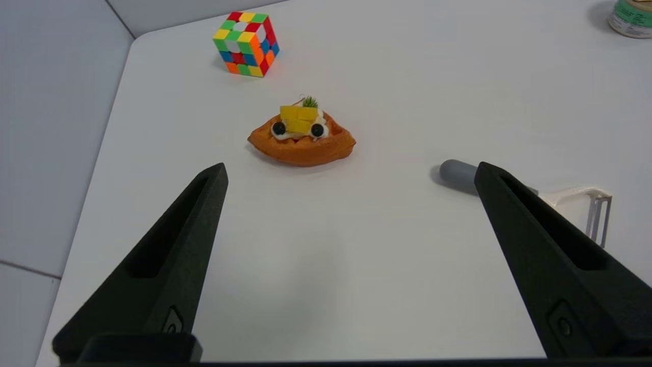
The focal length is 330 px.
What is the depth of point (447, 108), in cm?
37.1
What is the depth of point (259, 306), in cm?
29.5
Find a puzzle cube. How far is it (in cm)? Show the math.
Pixel: (245, 37)
Opposite edges: (213, 41), (278, 46)
Span in pixels = sqrt((278 - 213)^2 + (46 - 41)^2) = 65 px
True span: about 8.5 cm
Depth = focal length * true span / span in pixels = 330 * 8.5 / 65 = 43.2 cm
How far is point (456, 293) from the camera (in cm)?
27.4
